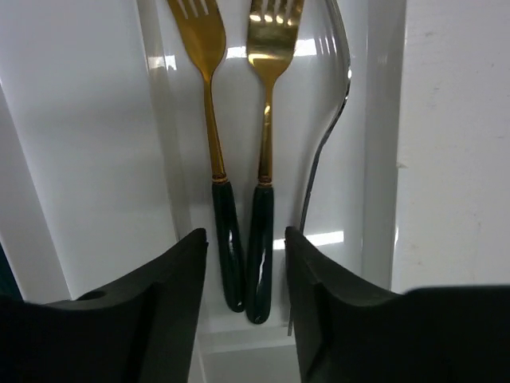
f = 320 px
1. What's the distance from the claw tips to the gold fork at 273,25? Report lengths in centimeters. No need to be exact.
Close to 10 cm.
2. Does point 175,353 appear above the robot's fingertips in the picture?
No.
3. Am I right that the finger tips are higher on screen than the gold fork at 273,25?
No.
